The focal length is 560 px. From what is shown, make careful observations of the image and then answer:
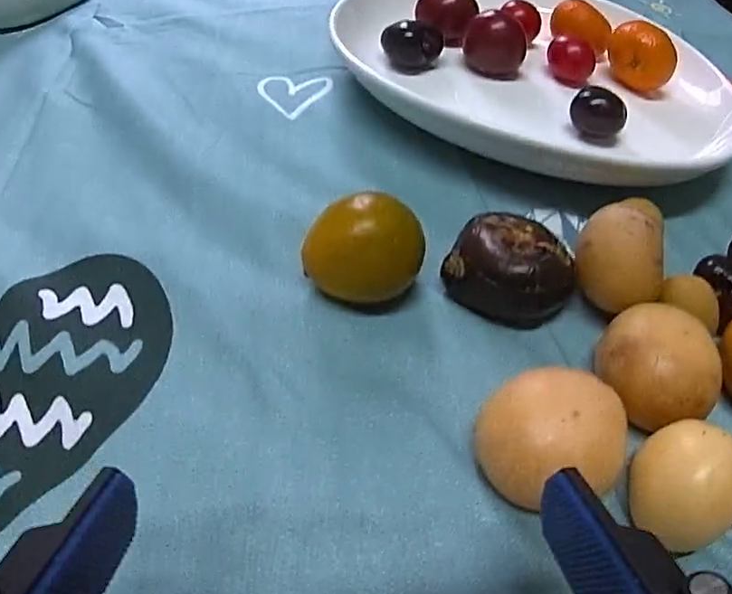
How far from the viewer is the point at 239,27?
36.4cm

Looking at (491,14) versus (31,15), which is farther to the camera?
(31,15)

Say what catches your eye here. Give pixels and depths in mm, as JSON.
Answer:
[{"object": "pale tan round fruit", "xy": [550, 438], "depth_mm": 137}]

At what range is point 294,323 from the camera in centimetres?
19.2

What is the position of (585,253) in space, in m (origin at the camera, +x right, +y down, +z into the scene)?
(0.079, -0.016, 0.189)

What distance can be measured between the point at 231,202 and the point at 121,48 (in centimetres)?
21.5

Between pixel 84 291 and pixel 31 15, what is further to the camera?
pixel 31 15

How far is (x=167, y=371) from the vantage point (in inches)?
6.95

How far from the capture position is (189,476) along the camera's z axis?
15.2 cm

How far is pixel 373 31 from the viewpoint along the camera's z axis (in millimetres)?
320

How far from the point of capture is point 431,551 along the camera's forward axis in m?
0.140

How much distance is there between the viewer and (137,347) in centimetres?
18.2

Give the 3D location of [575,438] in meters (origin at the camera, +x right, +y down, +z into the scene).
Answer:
(0.056, 0.037, 0.137)

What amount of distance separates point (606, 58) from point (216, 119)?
10.37 inches

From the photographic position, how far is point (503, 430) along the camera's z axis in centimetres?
14.5

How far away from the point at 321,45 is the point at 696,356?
0.960 feet

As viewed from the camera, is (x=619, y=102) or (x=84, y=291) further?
(x=619, y=102)

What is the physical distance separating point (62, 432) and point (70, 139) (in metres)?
0.184
